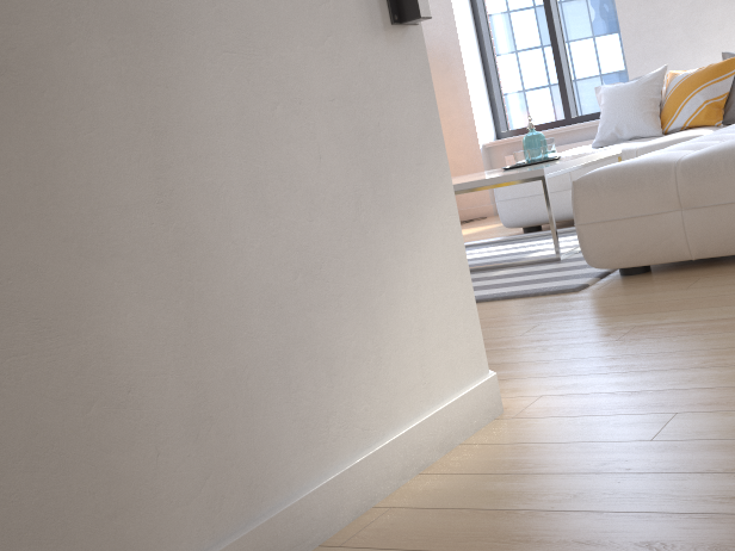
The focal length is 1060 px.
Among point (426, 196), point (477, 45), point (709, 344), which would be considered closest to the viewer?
point (426, 196)

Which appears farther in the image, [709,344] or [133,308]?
[709,344]

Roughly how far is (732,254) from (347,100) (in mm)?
2239

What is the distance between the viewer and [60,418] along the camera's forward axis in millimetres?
1417

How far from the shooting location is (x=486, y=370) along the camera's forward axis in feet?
8.07

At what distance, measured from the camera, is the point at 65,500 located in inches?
55.5

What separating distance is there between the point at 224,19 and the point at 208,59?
3.7 inches

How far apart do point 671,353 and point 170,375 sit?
5.12 feet

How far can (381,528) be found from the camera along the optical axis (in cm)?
186

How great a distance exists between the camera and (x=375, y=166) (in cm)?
216

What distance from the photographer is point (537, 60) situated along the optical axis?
28.7 feet

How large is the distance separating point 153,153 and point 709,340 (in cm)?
173

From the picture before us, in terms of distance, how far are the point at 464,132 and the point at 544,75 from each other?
2.66ft

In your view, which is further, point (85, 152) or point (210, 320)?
point (210, 320)

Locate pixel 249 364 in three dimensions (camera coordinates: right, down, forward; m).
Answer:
(-0.20, 0.15, 1.76)

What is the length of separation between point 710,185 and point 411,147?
1910 mm

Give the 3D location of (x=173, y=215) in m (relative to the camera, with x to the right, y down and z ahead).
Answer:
(-0.30, -0.09, 1.64)

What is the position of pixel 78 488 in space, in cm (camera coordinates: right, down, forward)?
(-39, 29, 143)

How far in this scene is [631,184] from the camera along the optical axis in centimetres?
397

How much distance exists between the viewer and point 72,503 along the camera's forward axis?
1.42 meters

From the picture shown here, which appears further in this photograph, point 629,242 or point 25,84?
point 629,242

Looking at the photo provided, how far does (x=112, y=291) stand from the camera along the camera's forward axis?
1521 mm

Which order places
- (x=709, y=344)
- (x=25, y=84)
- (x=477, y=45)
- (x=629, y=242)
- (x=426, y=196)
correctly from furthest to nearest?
(x=477, y=45) > (x=629, y=242) > (x=709, y=344) > (x=426, y=196) > (x=25, y=84)
